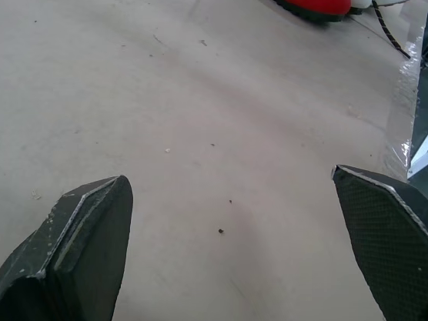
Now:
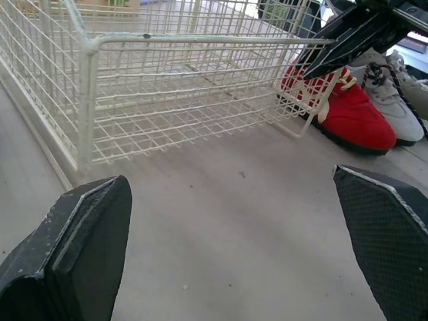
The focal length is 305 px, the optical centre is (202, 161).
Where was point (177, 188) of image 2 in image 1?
[141, 54]
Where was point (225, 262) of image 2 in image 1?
[209, 120]
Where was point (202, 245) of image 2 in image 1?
[183, 107]
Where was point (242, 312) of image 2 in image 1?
[237, 162]
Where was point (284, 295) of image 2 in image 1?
[272, 144]
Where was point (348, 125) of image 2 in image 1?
out of view
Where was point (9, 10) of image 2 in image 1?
out of view
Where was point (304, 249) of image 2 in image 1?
[282, 105]
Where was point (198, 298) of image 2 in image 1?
[191, 154]
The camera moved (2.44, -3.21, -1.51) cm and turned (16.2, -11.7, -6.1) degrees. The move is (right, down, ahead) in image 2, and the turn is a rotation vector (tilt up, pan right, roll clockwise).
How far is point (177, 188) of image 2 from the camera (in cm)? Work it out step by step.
Match in image 1: (141, 54)
Lens distortion: small
Corrected for the turn = (141, 54) rotated by (-16.2, 11.7, 6.1) degrees = (212, 143)
Parallax in y = 143 - 188 = -45 px
Pixels from centre = 143 - 161 = -18 px
Depth = (focal length * move down - pixels from centre * move ahead) / parallax = (305 * (-3.21) - (-18) * (-1.51)) / (-45) = (-979.05 - 27.18) / (-45) = -1006.23 / (-45) = 22.4 cm
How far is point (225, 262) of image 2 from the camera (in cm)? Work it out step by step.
Match in image 1: (209, 120)
Lens distortion: small
Corrected for the turn = (209, 120) rotated by (-16.2, 11.7, 6.1) degrees = (273, 211)
Parallax in y = 211 - 262 = -51 px
Pixels from centre = 211 - 161 = 50 px
Depth = (focal length * move down - pixels from centre * move ahead) / parallax = (305 * (-3.21) - 50 * (-1.51)) / (-51) = (-979.05 - (-75.5)) / (-51) = -903.55 / (-51) = 17.7 cm
